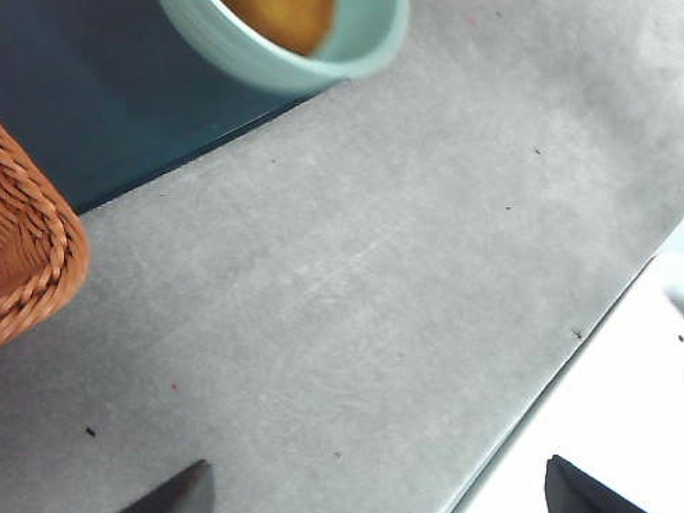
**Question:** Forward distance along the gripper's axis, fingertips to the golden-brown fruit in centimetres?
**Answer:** 32.7 centimetres.

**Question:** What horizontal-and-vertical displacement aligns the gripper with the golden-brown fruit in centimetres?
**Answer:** 5.4 centimetres left, 11.1 centimetres up.

